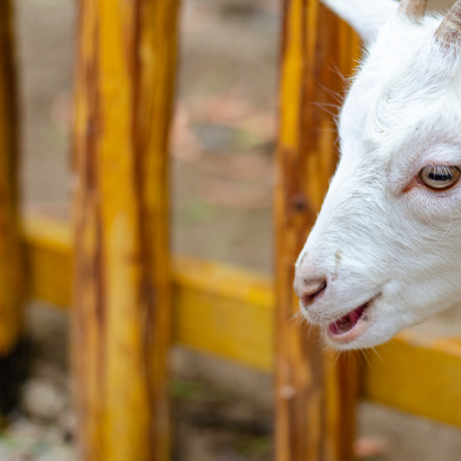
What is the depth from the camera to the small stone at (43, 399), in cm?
341.4
